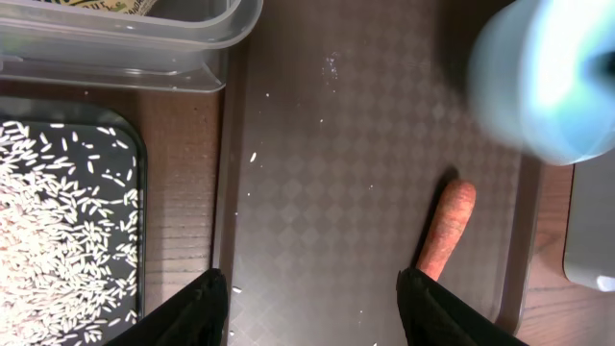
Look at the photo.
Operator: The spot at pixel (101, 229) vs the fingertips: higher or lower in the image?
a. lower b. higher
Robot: b
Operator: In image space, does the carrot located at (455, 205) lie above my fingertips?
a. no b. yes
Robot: b
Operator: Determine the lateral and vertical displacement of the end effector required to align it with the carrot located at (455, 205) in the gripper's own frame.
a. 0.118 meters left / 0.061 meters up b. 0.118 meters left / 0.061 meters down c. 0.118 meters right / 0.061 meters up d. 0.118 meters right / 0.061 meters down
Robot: d
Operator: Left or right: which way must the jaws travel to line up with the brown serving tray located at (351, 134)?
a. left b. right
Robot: b
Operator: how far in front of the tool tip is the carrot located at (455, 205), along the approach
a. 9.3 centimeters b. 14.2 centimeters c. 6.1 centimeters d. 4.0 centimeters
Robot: b
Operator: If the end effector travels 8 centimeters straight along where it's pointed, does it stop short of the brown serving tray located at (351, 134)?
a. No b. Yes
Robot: b
